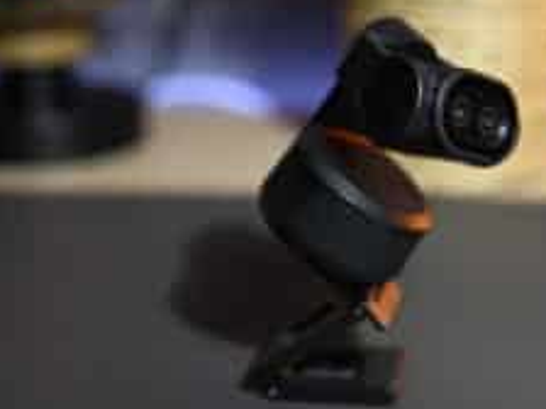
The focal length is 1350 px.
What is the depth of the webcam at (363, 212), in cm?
41.1
